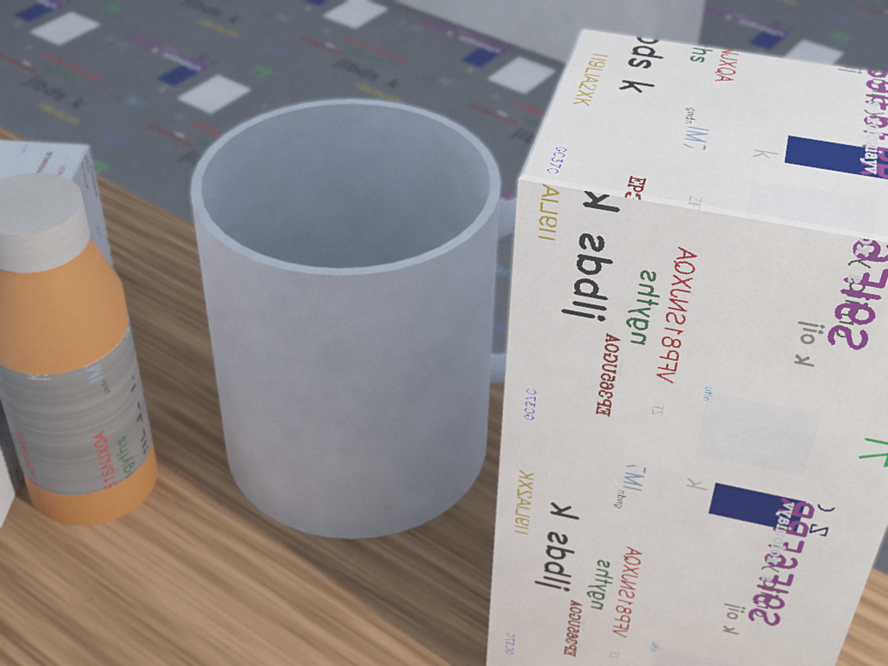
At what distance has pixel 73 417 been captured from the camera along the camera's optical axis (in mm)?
383

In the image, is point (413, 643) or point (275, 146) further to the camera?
point (275, 146)

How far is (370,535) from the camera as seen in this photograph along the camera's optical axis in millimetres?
412

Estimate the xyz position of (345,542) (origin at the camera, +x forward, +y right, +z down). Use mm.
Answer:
(411, -32, 68)

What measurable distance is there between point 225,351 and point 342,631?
9.2cm

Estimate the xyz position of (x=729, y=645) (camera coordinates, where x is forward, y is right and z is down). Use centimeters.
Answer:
(32.8, 7.3, 8.0)

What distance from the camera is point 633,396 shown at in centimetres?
28.2

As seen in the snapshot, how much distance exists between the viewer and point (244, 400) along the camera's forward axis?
38.9 centimetres

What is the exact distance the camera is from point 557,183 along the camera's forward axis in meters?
0.252

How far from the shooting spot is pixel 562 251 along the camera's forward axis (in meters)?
0.262

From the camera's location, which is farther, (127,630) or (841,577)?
(127,630)

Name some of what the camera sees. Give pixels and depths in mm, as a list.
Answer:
- mug [351,349]: 358 mm

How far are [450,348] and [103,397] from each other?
10.6 cm

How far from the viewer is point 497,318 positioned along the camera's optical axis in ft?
5.008

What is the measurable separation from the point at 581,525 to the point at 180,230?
27.9 cm

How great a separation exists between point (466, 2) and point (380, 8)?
162 millimetres

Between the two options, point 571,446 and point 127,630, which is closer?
point 571,446

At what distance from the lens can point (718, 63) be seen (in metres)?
0.288
